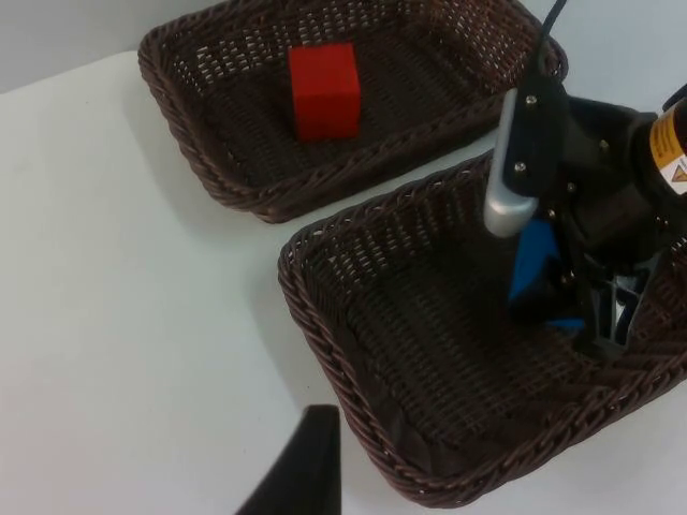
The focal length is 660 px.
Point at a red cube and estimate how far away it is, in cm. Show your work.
Location: (325, 85)
Edge pixels: (321, 46), (331, 137)
Apparent span = √((331 - 321)² + (137 - 46)²) = 92 px
Actual span ≈ 6.8 cm
Depth = focal length × actual span / apparent span = 660 × 6.8 / 92 = 48.8 cm
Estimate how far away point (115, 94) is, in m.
0.57
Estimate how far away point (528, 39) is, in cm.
52.0
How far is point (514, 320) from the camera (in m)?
0.45
